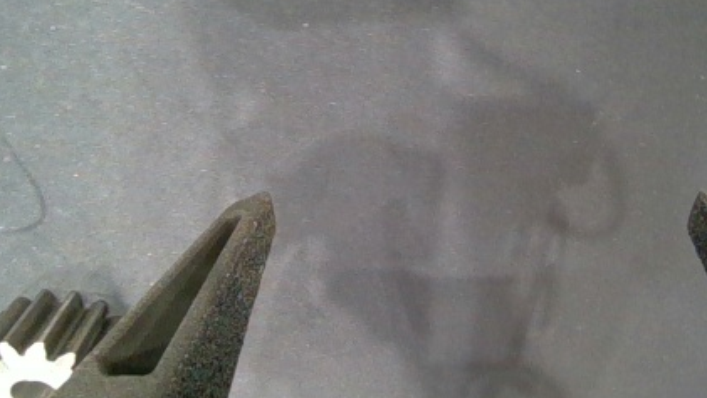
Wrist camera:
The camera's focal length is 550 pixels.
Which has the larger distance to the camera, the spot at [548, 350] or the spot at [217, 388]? The spot at [548, 350] is the more distant one.
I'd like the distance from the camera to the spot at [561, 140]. The depth is 19.6 centimeters.
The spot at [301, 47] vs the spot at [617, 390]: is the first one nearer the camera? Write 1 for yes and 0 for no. 1
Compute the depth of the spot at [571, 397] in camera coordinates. About 25.9 centimeters.
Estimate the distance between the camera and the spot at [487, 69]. 18.5 centimeters or so.
